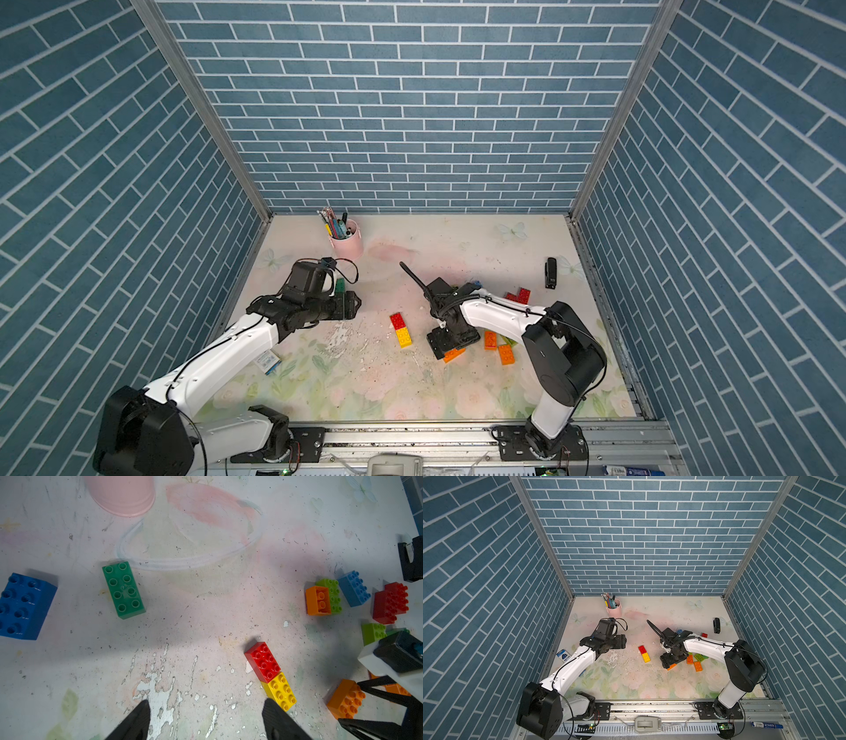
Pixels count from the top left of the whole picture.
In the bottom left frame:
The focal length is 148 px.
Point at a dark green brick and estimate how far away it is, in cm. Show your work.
Location: (124, 589)
Edge pixels: (114, 564), (132, 615)
Size in the image = sqrt((132 - 114)^2 + (615 - 564)^2) = 54 px
Physical size: about 6.7 cm
Depth = focal length * physical size / size in the image = 148 * 6.7 / 54 = 18.4 cm
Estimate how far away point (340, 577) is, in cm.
31.3
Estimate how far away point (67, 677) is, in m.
0.178
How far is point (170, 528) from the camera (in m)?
0.239
